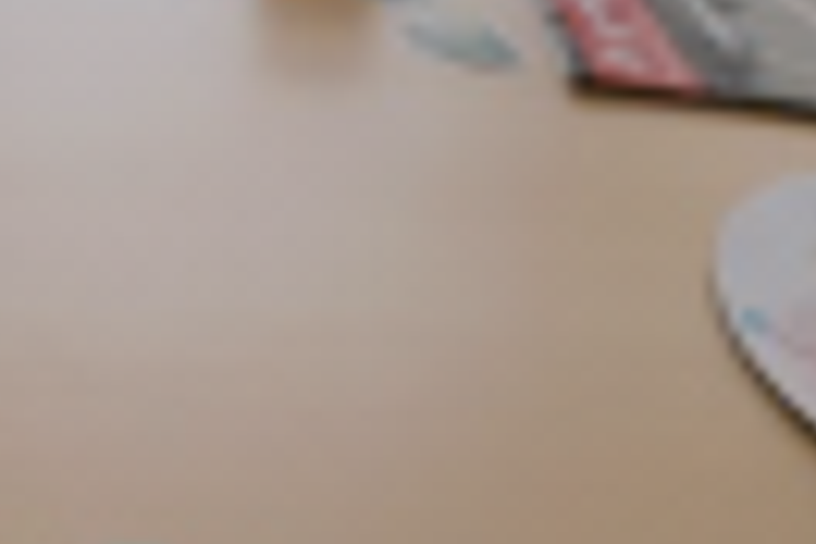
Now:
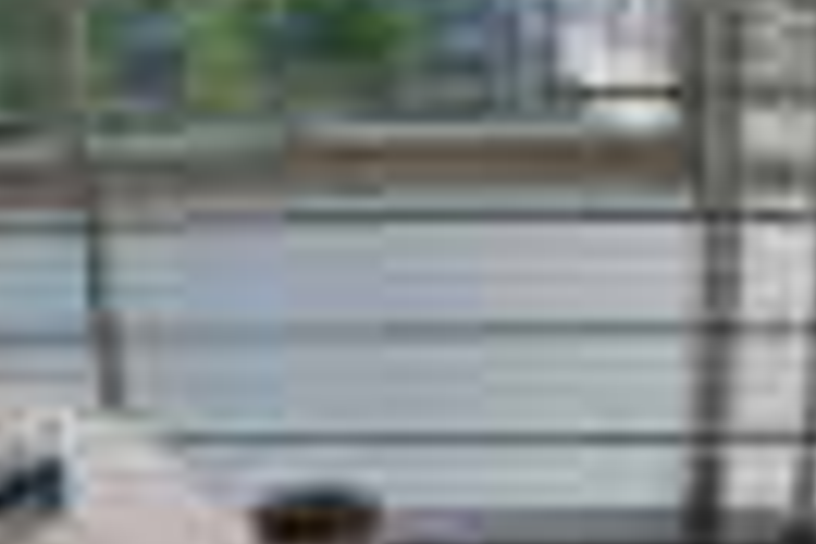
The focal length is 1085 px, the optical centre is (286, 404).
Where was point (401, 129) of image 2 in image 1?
out of view
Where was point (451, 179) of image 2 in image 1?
out of view
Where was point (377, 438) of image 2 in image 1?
out of view
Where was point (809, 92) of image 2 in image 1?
out of view
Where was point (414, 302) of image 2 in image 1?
out of view
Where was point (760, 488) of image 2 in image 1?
hidden
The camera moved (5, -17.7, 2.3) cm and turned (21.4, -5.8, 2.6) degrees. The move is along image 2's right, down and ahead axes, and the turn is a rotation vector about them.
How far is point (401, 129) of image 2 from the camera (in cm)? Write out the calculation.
Match in image 1: out of view, so can't triangulate
Estimated depth ≈ 189.3 cm
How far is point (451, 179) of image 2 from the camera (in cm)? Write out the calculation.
Match in image 1: out of view, so can't triangulate
Estimated depth ≈ 189.9 cm
